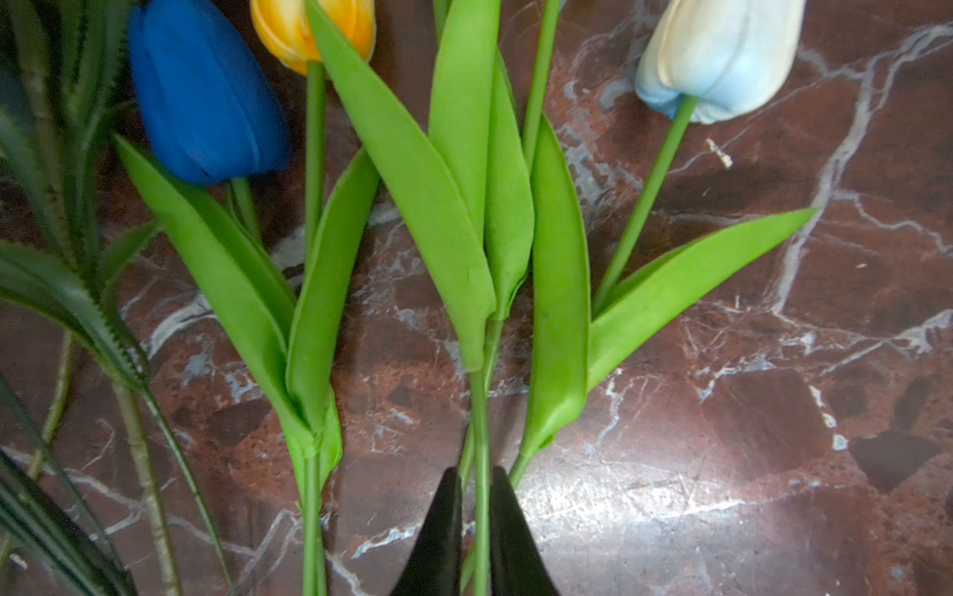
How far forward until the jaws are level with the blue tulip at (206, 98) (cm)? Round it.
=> 4 centimetres
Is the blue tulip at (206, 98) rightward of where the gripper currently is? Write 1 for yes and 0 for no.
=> 0
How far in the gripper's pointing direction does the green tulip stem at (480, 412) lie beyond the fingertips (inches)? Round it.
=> 1 inch
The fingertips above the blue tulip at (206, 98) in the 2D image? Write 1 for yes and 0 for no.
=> 0
